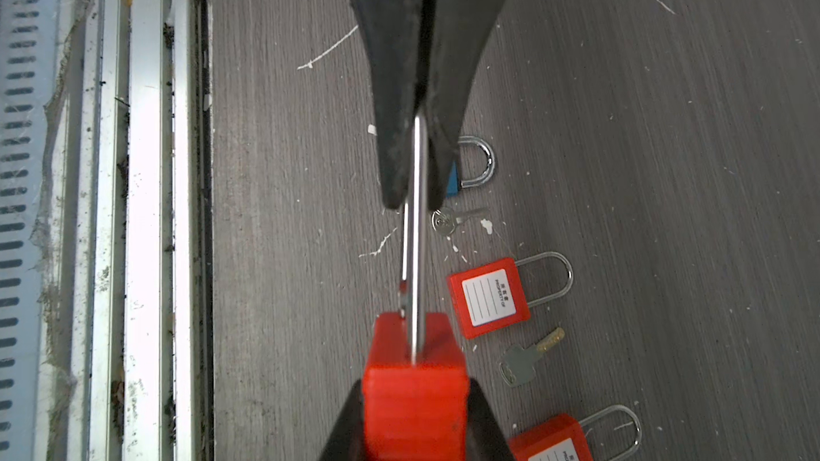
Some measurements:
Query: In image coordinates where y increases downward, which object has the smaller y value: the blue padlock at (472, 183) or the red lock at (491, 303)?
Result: the blue padlock
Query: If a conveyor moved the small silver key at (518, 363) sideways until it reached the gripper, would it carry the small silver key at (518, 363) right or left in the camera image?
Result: left
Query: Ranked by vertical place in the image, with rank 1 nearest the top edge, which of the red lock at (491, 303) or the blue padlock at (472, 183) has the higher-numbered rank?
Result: the red lock
